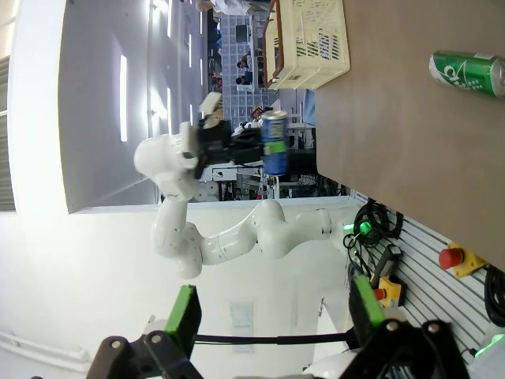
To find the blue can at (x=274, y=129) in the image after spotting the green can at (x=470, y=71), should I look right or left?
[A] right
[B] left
B
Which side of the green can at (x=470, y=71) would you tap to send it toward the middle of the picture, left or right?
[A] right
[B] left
A
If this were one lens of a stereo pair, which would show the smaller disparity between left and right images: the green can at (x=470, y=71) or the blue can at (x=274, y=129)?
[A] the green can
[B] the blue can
B
